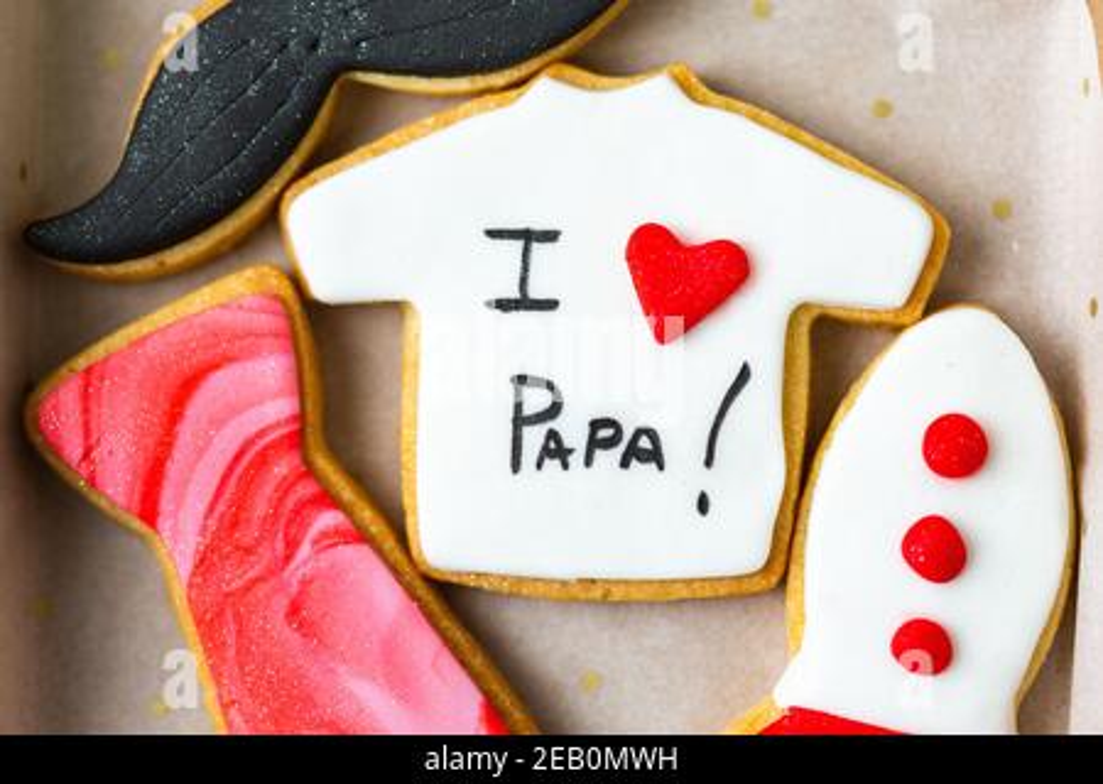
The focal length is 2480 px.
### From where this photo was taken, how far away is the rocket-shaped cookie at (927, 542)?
31.0 centimetres

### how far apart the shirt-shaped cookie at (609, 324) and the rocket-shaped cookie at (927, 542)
4.9 centimetres

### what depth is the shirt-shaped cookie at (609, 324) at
31.8 centimetres

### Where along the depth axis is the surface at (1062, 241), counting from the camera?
32.3 centimetres

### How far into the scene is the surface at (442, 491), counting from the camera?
31.7 centimetres

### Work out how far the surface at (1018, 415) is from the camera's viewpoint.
31.4 centimetres

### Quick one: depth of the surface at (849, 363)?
32.2 centimetres

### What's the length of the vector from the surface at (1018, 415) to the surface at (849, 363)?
2.3 centimetres

